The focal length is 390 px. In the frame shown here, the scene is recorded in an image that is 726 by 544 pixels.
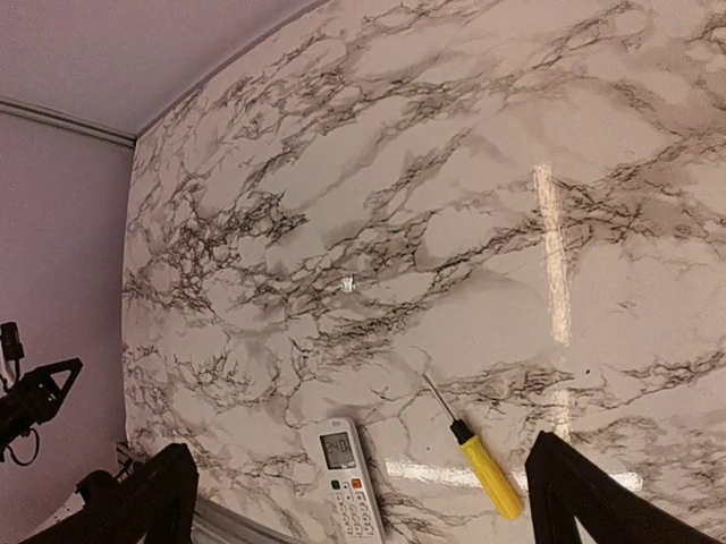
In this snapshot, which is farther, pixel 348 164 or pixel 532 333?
pixel 348 164

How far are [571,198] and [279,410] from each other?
371mm

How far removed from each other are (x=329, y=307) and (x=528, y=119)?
0.859ft

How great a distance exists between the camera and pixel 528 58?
29.7 centimetres

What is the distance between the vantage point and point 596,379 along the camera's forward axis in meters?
0.247

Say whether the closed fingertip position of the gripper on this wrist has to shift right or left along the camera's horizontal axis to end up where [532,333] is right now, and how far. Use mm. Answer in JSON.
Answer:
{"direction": "right", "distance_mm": 136}

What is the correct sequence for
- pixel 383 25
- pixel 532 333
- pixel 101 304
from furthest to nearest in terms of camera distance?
pixel 101 304
pixel 383 25
pixel 532 333

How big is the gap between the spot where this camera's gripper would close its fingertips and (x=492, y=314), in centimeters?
23.5

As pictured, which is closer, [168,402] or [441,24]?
[441,24]

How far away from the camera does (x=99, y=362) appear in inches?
28.71

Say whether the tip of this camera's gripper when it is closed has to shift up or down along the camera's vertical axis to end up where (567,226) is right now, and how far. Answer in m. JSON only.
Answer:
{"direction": "up", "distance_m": 0.085}

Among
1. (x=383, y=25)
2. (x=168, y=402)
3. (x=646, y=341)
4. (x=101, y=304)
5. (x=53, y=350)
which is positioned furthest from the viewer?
(x=101, y=304)

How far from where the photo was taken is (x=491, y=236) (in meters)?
0.308

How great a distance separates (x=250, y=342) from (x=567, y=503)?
1.425 ft

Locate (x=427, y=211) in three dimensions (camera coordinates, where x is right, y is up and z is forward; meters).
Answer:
(0.065, 0.052, 0.346)

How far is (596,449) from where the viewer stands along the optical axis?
237 mm

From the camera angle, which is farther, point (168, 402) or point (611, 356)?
point (168, 402)

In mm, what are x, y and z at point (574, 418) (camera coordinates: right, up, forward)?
(168, -114, 252)

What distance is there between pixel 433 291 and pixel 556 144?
16.4 centimetres

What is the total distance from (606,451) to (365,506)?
0.718 feet

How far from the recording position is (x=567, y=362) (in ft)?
0.858

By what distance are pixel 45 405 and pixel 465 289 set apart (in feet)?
1.694

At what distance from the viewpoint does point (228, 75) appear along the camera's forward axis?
57.7cm

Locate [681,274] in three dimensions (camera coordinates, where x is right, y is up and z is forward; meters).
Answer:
(0.238, -0.004, 0.216)

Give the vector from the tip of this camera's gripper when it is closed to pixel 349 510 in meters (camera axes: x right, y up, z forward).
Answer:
(-0.007, -0.185, 0.240)

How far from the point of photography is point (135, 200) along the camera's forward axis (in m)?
0.740

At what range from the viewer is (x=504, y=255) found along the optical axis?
0.301m
